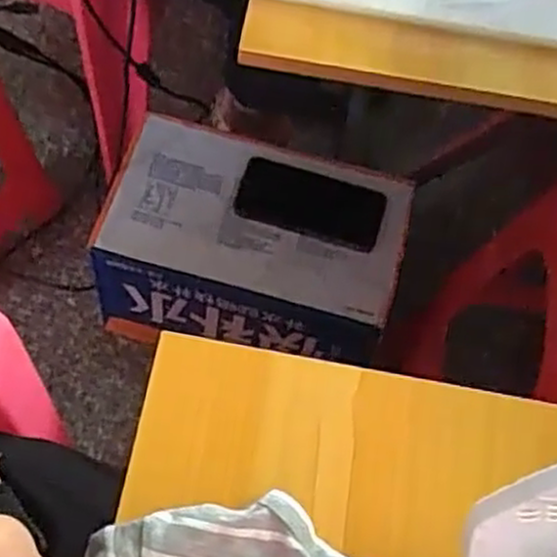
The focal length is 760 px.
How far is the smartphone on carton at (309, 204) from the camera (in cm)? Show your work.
Endpoints: (237, 183), (382, 225)
Real span ~ 17.3 cm
Span in the image = sqrt((382 - 237)**2 + (225 - 183)**2) = 151 px
Distance from the camera = focal length * real span / span in the image = 760 * 17.3 / 151 = 87.1 cm
